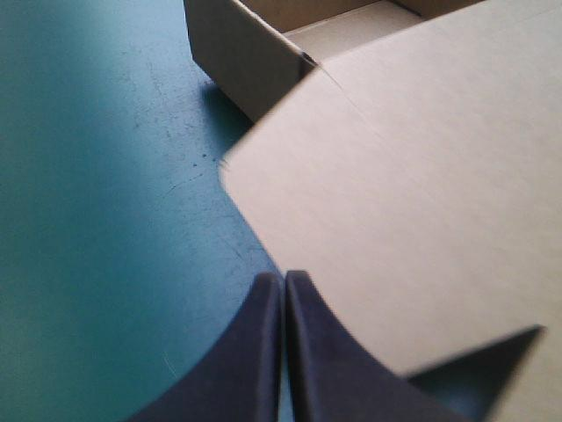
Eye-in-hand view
What's the camera depth reading for point [256, 287]?
It's about 4.1 inches away.

Point [187, 397] and point [78, 261]: which is further from the camera?
Point [78, 261], I'd say.

Say the depth of point [165, 156].
I'd estimate 14.9 inches.

Give me the depth of point [250, 252].
It's roughly 12.3 inches from the lens.

Guess how far point [291, 309] is from the lens.
3.7 inches.

Measure how far point [256, 287] and point [291, 309] are from each other.
Around 0.5 inches, point to point.

Give the depth of point [27, 392] relative to the camera.
About 10.0 inches from the camera.

